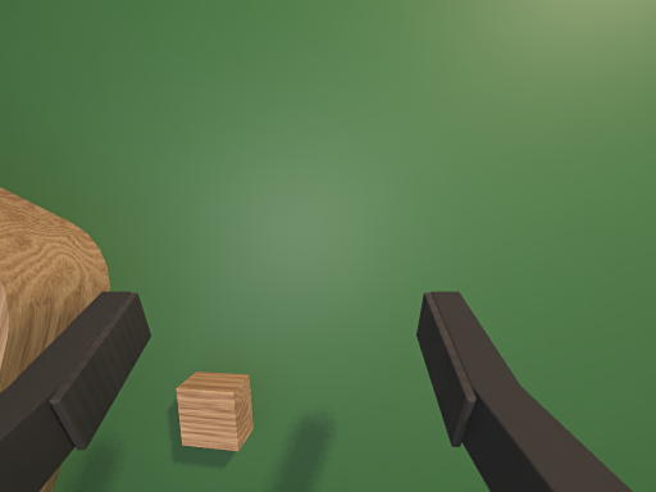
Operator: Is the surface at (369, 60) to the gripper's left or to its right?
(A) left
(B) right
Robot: B
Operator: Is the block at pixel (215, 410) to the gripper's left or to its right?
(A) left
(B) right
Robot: A
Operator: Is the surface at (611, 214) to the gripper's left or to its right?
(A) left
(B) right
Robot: B
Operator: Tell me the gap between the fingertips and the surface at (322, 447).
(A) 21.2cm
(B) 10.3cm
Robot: B
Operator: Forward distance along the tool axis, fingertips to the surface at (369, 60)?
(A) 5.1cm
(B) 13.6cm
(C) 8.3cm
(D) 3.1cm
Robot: C
